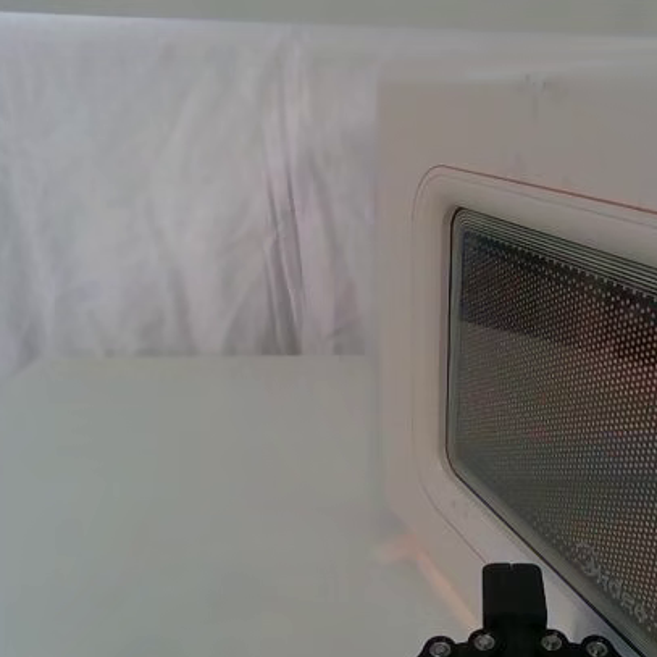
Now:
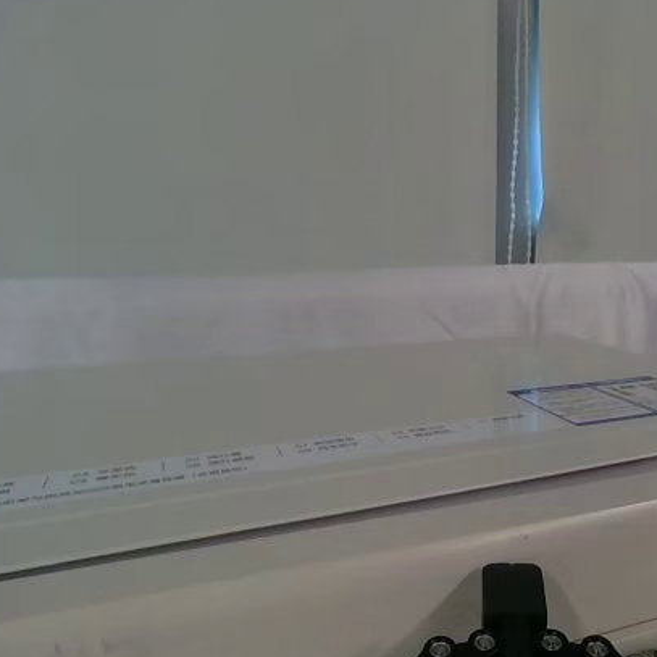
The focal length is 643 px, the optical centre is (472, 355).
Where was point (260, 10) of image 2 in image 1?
out of view
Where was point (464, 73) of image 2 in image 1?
out of view
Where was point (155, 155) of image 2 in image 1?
out of view
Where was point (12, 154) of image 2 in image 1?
out of view
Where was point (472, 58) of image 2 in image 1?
out of view
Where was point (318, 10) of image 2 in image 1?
out of view
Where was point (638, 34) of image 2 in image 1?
out of view
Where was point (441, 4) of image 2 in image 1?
out of view
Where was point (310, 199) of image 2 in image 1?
out of view
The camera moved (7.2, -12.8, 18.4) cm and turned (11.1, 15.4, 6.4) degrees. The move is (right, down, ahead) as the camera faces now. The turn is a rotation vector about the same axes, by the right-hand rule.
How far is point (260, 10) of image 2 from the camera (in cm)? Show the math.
Same point in image 1: out of view, so can't triangulate
Depth by eye ≈ 68.5 cm
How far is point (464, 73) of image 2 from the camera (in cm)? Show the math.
Same point in image 1: out of view, so can't triangulate
Depth by eye ≈ 78.1 cm
